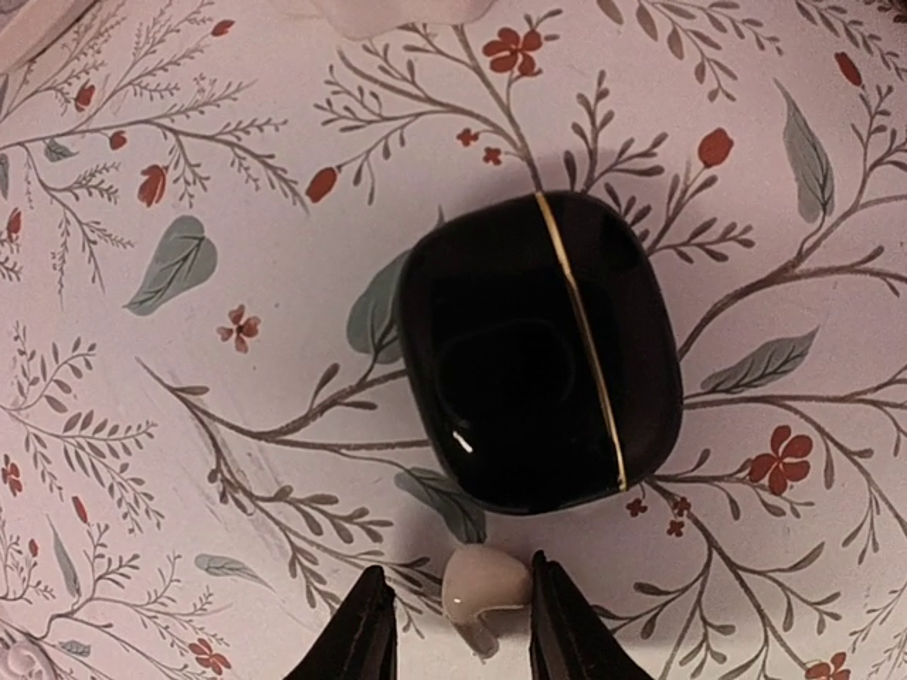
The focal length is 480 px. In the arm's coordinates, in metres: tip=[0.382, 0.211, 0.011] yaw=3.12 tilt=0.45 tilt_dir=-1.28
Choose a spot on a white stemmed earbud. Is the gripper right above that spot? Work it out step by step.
White stemmed earbud: at (486, 580)
Spot straight below the gripper: (461, 584)
Offset right in the picture ≈ 0.005 m
Offset up in the picture ≈ 0.002 m
Picture right, in the arm's axes = (cos(yaw), sin(yaw)) = (cos(3.12), sin(3.12)) = (-1.000, 0.022)
Picture up, in the arm's axes = (-sin(yaw), cos(yaw)) = (-0.022, -1.000)
Move = offset right · picture right + offset up · picture up = 0.005 · (-1.000, 0.022) + 0.002 · (-0.022, -1.000) = (-0.005, -0.002) m
New position = tip + move = (0.382, 0.211) + (-0.005, -0.002) = (0.377, 0.209) m
Length of the move = √((-0.005)² + (-0.002)²) = 0.005 m
Lined up (within 0.02 m)? 0.005 < 0.02, so yes
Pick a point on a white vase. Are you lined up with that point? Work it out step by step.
White vase: at (360, 20)
Spot straight below the gripper: (461, 584)
Offset right in the picture ≈ -0.019 m
Offset up in the picture ≈ 0.122 m
Picture right, in the arm's axes = (cos(yaw), sin(yaw)) = (cos(3.12), sin(3.12)) = (-1.000, 0.022)
Picture up, in the arm's axes = (-sin(yaw), cos(yaw)) = (-0.022, -1.000)
Move = offset right · picture right + offset up · picture up = -0.019 · (-1.000, 0.022) + 0.122 · (-0.022, -1.000) = (0.016, -0.122) m
New position = tip + move = (0.382, 0.211) + (0.016, -0.122) = (0.398, 0.089) m
Length of the move = √(0.016² + (-0.122)²) = 0.123 m
Lined up (within 0.02 m)? 0.123 ≥ 0.02, so no
